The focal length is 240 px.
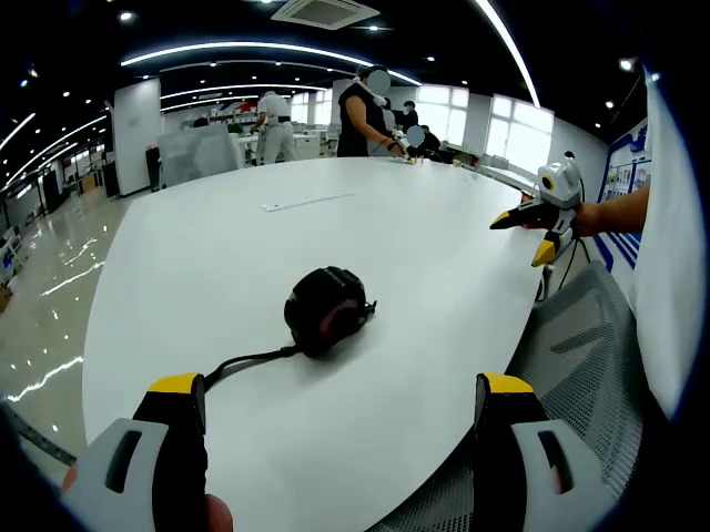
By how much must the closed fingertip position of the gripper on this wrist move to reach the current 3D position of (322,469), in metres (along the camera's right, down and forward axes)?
(-0.028, 0.111, 0.028)

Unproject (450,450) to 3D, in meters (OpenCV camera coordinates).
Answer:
(0.095, 0.172, 0.158)

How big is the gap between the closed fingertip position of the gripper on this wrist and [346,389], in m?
0.115

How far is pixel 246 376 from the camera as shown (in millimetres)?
209

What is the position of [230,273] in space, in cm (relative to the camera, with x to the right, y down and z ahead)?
(-19.5, 0.5, 34.3)

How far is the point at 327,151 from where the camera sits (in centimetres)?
431.9

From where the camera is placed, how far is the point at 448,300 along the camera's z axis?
1.103ft

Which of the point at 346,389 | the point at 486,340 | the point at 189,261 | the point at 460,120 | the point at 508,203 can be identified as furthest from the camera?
the point at 460,120

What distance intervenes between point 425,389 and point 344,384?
0.086 metres

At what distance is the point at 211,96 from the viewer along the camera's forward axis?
4459 millimetres

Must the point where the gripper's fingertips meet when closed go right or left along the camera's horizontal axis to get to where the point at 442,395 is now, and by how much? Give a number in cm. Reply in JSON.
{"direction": "right", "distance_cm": 9.3}

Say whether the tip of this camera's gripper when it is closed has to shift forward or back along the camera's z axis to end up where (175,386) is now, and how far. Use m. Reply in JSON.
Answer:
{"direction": "back", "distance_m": 0.044}

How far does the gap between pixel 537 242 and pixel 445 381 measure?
2.229 ft

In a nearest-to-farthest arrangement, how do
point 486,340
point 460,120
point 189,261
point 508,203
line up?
point 486,340 < point 189,261 < point 508,203 < point 460,120

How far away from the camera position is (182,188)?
0.740 metres

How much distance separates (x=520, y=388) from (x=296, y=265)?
0.349 metres

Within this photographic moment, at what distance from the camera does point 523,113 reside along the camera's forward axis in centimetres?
345.3

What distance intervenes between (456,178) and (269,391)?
4.656 feet

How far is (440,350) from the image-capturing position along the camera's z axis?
0.260m

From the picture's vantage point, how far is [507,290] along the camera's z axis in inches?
14.49

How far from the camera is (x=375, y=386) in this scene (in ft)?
0.716

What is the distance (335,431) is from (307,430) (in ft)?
0.082

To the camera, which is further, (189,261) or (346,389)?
(189,261)

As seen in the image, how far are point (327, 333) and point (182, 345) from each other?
0.609ft

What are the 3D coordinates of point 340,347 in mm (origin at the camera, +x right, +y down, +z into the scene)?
(-12, 88, 256)

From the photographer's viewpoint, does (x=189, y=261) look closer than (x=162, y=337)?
No
